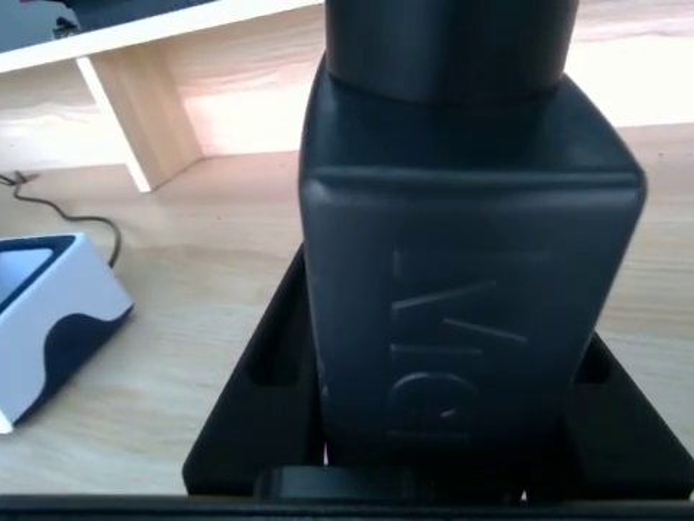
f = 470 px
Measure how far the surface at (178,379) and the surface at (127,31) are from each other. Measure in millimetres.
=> Straight line: 386 millimetres.
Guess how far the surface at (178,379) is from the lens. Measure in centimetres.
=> Approximately 28.8 centimetres.
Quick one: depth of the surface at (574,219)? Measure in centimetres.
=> I'd say 4.9 centimetres.
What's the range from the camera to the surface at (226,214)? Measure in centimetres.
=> The surface at (226,214) sits about 48.3 centimetres away.
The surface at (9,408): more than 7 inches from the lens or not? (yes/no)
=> Yes.
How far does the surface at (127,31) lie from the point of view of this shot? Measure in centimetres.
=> Maybe 49.6 centimetres.
